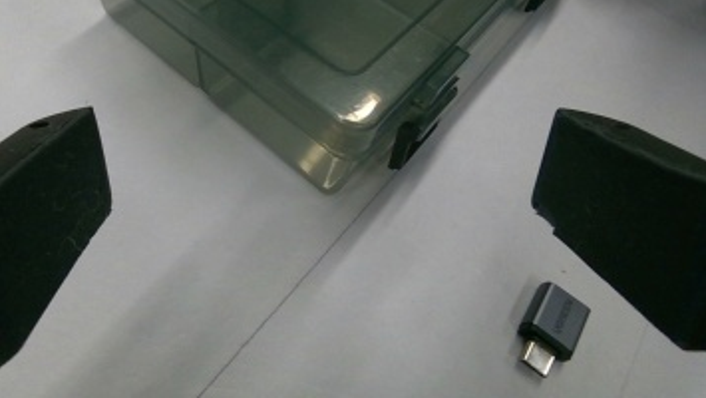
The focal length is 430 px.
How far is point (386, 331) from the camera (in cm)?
13.2
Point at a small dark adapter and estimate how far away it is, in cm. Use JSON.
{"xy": [557, 313], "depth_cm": 13.1}
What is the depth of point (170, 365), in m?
0.122
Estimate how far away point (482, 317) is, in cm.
13.6
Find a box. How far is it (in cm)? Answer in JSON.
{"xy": [335, 22], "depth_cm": 13.2}
